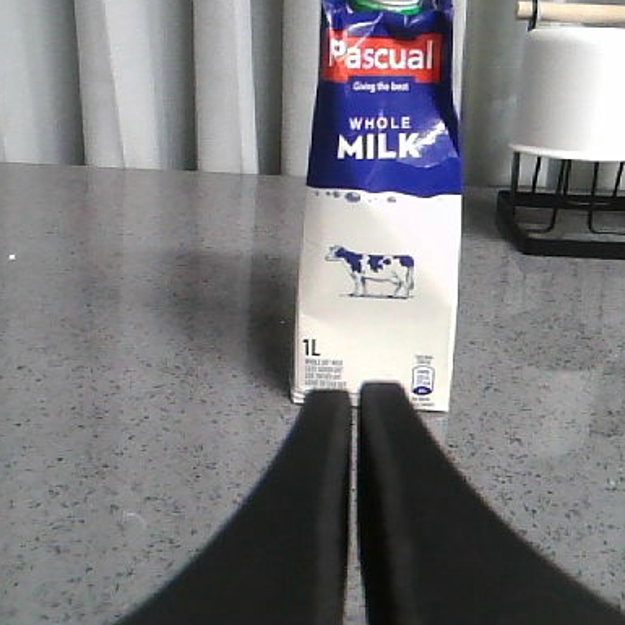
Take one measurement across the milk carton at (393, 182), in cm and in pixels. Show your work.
True size ≈ 6.5 cm
Opposite edges: (306, 177), (462, 187)
Apparent size = √((462 − 306)² + (187 − 177)²) = 156 px
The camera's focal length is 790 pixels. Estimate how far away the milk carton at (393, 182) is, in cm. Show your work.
Depth = focal length × true size ÷ apparent size = 790 × 6.5 ÷ 156 = 32.9 cm
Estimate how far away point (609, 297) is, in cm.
51.2
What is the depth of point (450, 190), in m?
0.33
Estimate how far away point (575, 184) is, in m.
0.70
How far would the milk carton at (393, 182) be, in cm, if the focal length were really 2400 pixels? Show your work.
Depth = focal length × true size ÷ apparent size = 2400 × 6.5 ÷ 156 = 100.0 cm
